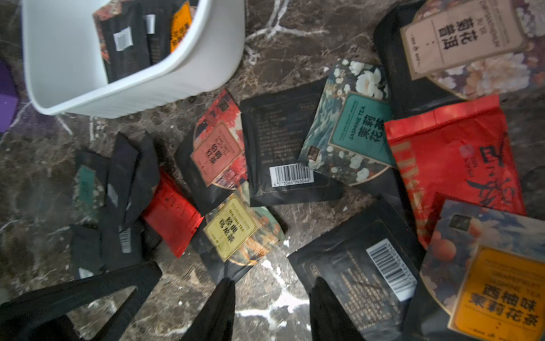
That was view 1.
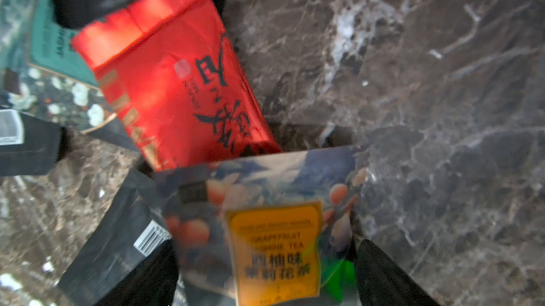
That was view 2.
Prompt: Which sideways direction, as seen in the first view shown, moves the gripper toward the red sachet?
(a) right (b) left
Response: b

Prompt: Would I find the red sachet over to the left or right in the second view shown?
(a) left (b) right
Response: a

